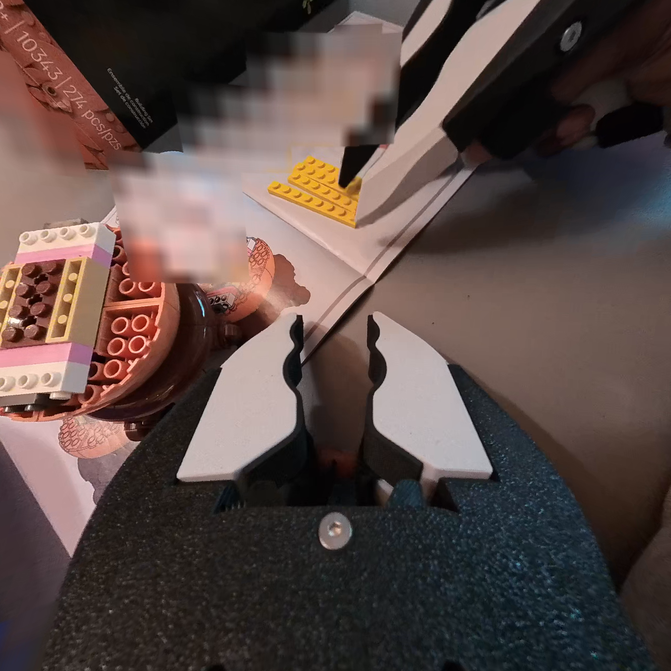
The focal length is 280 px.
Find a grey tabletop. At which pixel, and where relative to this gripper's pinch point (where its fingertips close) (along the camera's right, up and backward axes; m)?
[508,290], offset (0.093, 0.015, -0.007)

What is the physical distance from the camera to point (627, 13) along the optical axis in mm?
92

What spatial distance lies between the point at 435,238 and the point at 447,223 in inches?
0.50

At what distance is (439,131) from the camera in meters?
0.105

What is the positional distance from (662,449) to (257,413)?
172 millimetres

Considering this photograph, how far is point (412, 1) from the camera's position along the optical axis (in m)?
0.238

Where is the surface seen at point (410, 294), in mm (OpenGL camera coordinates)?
(42, 23, -156)

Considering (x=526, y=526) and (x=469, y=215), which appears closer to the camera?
(x=526, y=526)

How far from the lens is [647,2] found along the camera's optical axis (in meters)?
0.091

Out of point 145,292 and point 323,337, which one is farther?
point 323,337

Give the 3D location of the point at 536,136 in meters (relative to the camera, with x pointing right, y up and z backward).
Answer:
(0.085, 0.085, -0.120)

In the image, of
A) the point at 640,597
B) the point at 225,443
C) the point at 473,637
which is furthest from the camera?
the point at 640,597

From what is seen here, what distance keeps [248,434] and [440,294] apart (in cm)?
12.5

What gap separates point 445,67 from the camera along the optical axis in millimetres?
108

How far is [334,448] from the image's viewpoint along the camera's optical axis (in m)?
0.135

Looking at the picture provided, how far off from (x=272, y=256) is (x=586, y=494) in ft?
0.623

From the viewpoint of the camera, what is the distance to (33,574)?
13.0 cm

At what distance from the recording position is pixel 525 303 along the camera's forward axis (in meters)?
0.148
